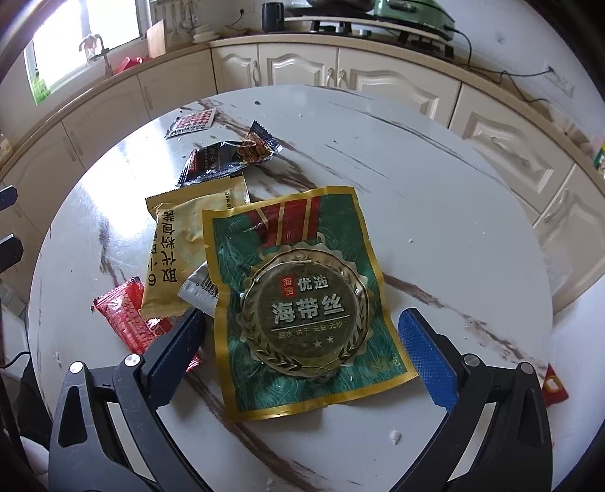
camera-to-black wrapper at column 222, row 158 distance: 19 centimetres
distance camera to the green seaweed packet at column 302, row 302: 11 centimetres
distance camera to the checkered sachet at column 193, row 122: 26 centimetres
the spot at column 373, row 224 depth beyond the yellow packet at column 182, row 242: 3 centimetres
